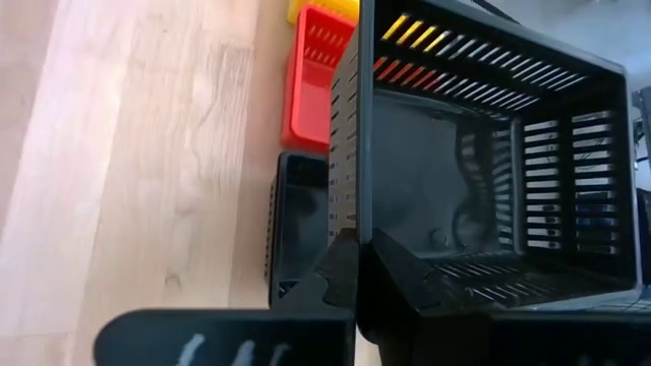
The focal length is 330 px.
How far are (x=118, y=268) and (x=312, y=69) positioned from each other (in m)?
0.232

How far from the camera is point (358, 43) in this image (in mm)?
115

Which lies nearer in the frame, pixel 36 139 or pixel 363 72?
pixel 363 72

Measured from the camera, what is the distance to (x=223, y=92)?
0.912ft

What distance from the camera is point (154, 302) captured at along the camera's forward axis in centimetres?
23.0

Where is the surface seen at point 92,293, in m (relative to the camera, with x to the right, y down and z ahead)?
(-0.153, 0.070, 0.214)

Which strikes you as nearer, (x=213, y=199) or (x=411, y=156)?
(x=411, y=156)

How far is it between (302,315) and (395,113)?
0.558 ft

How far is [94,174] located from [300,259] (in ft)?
0.537

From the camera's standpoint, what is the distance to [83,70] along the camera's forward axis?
0.231 m

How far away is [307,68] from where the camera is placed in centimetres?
31.6

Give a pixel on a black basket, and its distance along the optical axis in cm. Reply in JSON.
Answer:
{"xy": [478, 174], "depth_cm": 20.9}

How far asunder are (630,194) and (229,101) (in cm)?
27.5

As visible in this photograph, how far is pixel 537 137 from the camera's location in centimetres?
21.5

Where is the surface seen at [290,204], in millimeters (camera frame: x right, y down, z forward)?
(-31, 16, 282)

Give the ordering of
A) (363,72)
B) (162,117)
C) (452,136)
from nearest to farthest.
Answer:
(363,72)
(452,136)
(162,117)

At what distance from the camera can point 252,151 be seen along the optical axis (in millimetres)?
283

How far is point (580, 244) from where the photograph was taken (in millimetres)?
188
